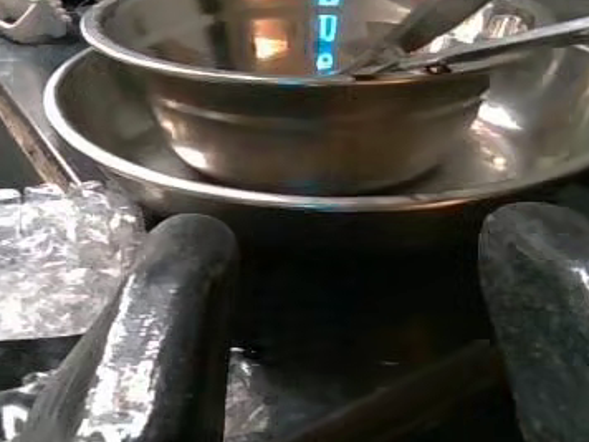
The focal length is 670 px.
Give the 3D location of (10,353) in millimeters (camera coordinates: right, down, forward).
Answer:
(-52, 24, 116)

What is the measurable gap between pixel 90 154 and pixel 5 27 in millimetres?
250

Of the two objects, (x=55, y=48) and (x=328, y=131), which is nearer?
(x=328, y=131)

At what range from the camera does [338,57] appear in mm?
243

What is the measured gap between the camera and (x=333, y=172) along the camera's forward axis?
7.22 inches

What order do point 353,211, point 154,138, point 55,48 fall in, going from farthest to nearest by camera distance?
point 55,48 → point 154,138 → point 353,211

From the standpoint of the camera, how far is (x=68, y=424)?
0.057 m

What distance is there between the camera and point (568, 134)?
204 mm

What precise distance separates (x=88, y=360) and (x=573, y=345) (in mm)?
51

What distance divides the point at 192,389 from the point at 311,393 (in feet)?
0.254

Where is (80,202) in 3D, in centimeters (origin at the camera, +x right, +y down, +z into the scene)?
(-5.2, -0.5, 15.5)

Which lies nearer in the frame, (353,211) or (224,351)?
(224,351)

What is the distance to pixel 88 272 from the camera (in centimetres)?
13.9

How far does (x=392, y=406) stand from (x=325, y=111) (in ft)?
0.238

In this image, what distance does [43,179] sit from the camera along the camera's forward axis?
236 mm

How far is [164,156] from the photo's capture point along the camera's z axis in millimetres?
208

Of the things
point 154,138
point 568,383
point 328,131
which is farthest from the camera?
point 154,138

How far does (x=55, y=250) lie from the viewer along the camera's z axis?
0.142m

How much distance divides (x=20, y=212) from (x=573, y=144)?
0.515 feet

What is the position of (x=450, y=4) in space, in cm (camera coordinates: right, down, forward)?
(3.8, -5.4, 16.3)

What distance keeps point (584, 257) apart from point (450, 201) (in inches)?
2.31

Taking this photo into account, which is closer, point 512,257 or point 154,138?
point 512,257

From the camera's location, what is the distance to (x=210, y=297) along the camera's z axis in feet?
0.239
